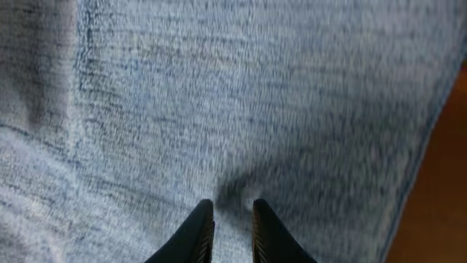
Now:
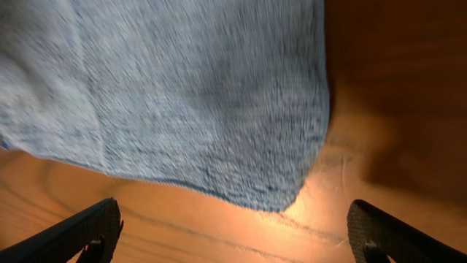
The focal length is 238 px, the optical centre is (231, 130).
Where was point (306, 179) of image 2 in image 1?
out of view
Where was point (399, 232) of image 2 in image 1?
on the gripper
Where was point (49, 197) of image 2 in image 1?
out of view
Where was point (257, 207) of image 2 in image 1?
out of view
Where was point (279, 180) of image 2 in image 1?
out of view
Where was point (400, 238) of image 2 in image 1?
on the gripper
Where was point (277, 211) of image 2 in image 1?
out of view
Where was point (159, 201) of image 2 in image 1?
out of view
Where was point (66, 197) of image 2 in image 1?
out of view
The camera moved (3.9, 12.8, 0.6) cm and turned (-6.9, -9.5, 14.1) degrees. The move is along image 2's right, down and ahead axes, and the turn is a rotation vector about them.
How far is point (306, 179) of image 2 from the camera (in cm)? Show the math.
Same point in image 1: out of view, so can't triangulate
Depth by eye ≈ 11.6 cm
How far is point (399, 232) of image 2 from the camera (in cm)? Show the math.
Same point in image 1: it moves with the camera, so can't triangulate
Depth by eye ≈ 6.8 cm
